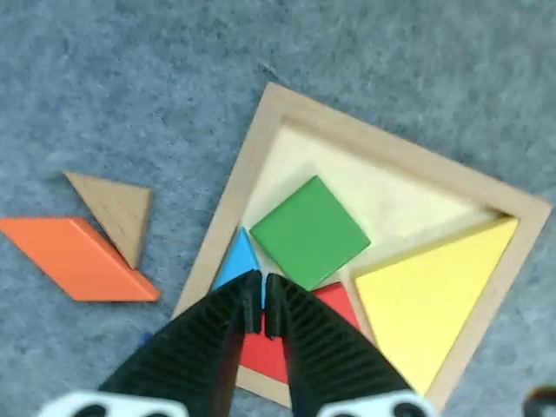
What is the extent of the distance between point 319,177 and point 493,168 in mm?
70

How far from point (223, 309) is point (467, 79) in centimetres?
12.7

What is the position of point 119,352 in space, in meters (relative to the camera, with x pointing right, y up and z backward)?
(-0.076, -0.065, -0.178)

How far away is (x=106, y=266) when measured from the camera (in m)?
0.163

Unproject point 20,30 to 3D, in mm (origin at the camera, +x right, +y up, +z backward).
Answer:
(-110, 73, -160)

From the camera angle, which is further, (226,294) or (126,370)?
(226,294)

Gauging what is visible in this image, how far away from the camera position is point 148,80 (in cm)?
16.0

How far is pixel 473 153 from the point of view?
0.517 ft

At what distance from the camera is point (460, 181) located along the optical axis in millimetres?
153

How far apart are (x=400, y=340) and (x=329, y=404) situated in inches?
3.75

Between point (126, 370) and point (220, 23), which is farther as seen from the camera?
point (220, 23)

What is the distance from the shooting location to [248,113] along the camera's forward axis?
16.0 cm

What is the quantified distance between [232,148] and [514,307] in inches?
5.37

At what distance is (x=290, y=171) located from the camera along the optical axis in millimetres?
161

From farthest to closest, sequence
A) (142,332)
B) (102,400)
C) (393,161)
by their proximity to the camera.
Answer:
(142,332) > (393,161) > (102,400)

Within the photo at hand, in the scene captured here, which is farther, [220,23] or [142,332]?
[142,332]

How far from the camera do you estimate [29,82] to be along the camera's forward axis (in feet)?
0.535

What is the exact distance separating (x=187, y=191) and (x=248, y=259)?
3.9 centimetres

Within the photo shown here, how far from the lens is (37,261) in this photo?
165 mm

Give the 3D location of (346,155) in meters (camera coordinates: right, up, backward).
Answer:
(0.024, 0.022, -0.158)

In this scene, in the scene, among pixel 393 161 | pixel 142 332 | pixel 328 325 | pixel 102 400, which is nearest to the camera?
pixel 102 400

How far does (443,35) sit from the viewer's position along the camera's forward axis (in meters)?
0.152

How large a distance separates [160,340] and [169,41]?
0.120 meters
